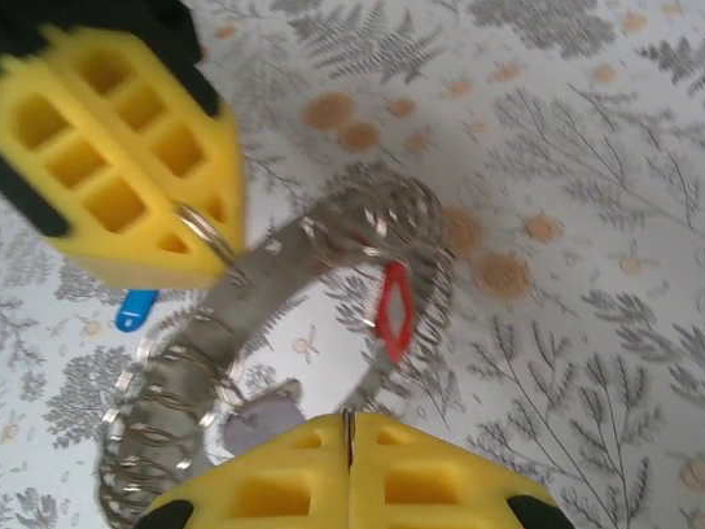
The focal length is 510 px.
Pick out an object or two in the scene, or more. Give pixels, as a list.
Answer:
- keyring (276, 257)

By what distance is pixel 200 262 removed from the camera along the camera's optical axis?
0.115 meters

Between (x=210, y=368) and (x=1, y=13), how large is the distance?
90mm

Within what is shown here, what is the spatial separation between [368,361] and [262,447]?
0.633 ft

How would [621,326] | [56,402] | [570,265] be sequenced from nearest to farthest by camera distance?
[621,326], [570,265], [56,402]

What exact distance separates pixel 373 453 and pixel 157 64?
96 millimetres

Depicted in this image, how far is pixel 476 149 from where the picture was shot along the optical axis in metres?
0.327

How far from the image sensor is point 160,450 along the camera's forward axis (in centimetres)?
12.1

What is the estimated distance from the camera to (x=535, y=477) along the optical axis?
8.79 inches

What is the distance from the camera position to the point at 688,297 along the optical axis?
24.8 cm

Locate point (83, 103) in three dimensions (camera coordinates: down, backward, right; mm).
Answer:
(-35, -107, -58)

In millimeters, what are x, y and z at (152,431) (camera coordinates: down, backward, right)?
(39, -117, -47)

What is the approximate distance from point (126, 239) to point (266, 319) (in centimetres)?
3.8

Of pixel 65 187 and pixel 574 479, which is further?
pixel 574 479

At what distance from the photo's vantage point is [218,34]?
0.476 m

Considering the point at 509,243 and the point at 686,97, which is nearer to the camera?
the point at 509,243

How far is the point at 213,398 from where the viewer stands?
0.404ft

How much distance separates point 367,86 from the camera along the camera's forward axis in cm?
38.5
